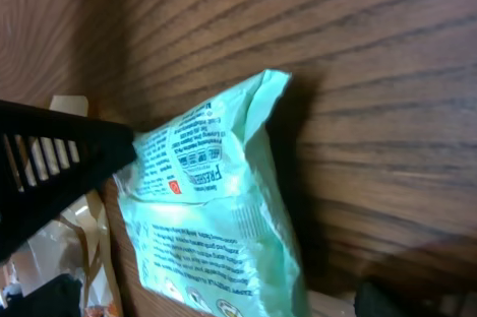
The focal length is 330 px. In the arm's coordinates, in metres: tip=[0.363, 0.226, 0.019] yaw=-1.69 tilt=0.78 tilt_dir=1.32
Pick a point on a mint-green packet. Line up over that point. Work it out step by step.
Mint-green packet: at (206, 219)
Where the gripper would land: (236, 286)
Gap right in the picture ~ -0.013 m
Gap up in the picture ~ 0.018 m
Picture right, in the arm's axes = (cos(yaw), sin(yaw)) = (cos(-1.69), sin(-1.69)) = (-0.119, -0.993)
Picture up, in the arm's axes = (-sin(yaw), cos(yaw)) = (0.993, -0.119)
Move = gap right * picture right + gap up * picture up = -0.013 * (-0.119, -0.993) + 0.018 * (0.993, -0.119) = (0.019, 0.011) m
Goal = tip + move = (0.363, 0.226) + (0.019, 0.011) = (0.382, 0.237) m
Length of the move = sqrt(0.019**2 + 0.011**2) = 0.022 m
Already lined up (within 0.02 m)? 0.022 >= 0.02, so no
